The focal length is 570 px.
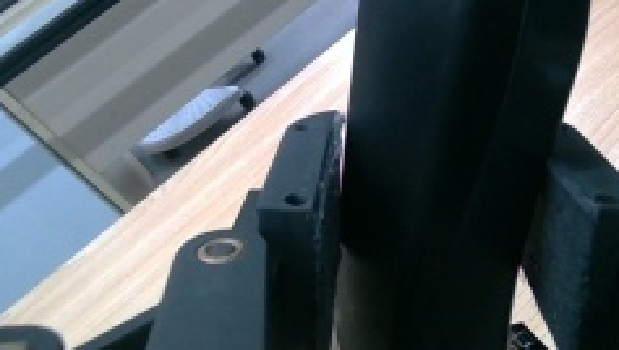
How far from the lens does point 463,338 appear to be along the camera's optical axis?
0.09 meters

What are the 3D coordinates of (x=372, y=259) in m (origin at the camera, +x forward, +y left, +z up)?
(0.090, -0.010, -0.013)

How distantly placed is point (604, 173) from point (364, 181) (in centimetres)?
3.6

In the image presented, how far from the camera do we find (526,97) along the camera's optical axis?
2.92 inches

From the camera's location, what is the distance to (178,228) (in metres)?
0.51

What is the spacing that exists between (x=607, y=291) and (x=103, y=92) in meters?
1.53

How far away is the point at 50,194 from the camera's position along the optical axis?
1476 millimetres

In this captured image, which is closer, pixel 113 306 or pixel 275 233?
pixel 275 233

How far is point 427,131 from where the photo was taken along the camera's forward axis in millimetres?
77

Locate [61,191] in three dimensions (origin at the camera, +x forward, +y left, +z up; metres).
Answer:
(1.484, 0.611, -0.038)

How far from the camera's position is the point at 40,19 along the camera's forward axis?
1.20 m

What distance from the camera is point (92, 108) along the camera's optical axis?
4.872 ft

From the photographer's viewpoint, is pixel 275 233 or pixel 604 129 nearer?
pixel 275 233

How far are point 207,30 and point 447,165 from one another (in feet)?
5.07

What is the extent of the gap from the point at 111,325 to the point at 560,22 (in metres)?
0.46

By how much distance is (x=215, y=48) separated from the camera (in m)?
1.57

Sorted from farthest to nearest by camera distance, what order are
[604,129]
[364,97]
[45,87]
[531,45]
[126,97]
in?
[126,97] > [45,87] > [604,129] > [364,97] > [531,45]

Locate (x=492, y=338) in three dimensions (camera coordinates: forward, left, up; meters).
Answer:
(0.086, -0.028, -0.025)

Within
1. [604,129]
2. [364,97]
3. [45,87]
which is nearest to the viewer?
[364,97]

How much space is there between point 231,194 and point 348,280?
413mm

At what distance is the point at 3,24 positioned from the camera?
1.32 meters

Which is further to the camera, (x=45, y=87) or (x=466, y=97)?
(x=45, y=87)
